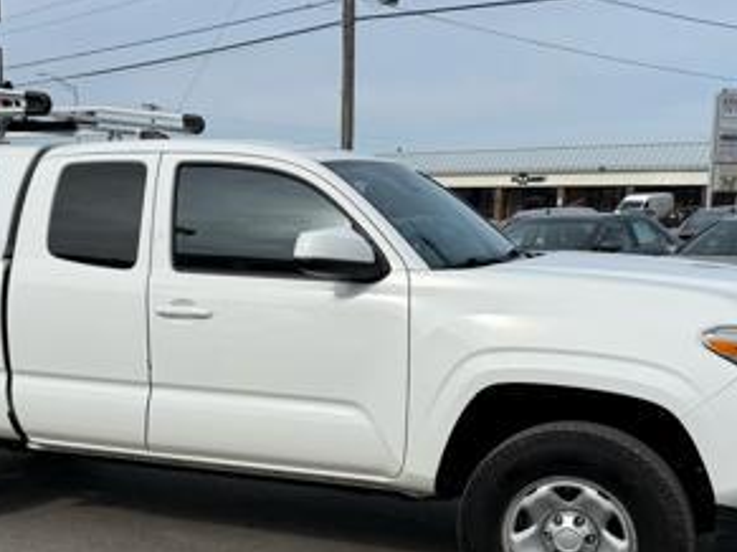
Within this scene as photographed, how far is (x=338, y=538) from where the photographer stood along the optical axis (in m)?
5.77

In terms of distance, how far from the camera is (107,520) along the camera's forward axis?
6.02 metres

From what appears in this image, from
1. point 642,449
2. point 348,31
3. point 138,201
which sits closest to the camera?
point 642,449

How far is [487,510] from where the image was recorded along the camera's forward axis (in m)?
4.51

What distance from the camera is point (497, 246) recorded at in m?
5.53

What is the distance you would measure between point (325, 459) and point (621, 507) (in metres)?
1.19

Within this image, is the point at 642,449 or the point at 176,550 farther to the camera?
the point at 176,550

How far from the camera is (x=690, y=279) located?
15.5 ft

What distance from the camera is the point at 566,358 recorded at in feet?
14.6

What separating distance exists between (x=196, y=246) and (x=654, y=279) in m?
1.88

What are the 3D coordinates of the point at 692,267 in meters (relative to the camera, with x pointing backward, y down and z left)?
(-5.24, -0.03, -1.36)

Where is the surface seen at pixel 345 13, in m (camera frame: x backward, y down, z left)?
(-26.90, -5.69, 0.55)

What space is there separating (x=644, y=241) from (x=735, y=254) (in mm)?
1776

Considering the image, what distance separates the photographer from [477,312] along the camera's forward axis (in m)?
4.60

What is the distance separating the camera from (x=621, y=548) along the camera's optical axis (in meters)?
4.40

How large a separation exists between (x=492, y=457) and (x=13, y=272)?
2.35m

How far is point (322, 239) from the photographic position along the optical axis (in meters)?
4.55

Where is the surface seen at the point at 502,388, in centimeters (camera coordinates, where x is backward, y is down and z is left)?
(-463, 44, -51)

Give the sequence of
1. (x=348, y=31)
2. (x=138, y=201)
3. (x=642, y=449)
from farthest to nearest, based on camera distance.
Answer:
(x=348, y=31), (x=138, y=201), (x=642, y=449)

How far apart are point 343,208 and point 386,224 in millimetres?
190

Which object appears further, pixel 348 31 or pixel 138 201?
pixel 348 31

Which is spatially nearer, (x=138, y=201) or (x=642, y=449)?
(x=642, y=449)

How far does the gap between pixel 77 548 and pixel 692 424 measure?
2.92 m
